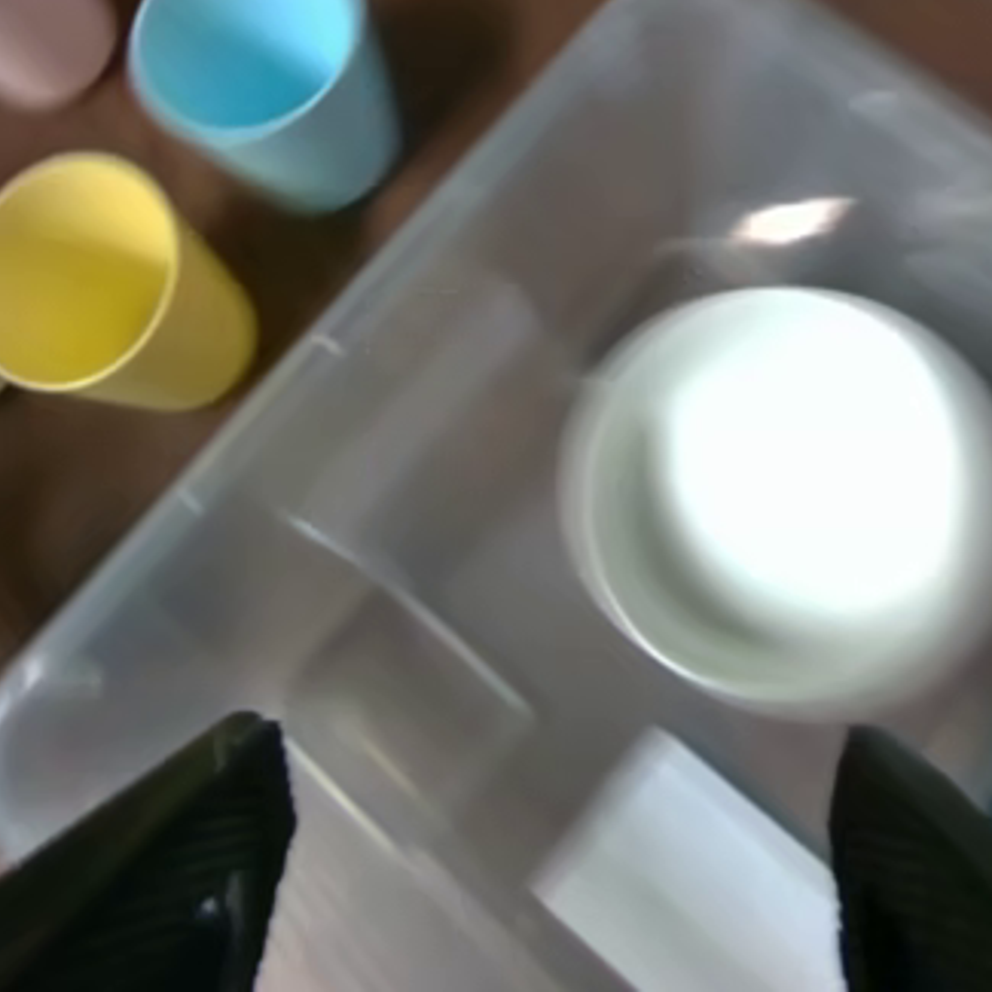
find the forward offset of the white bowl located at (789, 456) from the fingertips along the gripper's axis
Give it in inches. 8.4
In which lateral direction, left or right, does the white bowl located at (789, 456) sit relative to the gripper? right
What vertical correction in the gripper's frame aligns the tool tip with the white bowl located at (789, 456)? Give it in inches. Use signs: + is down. 2.6
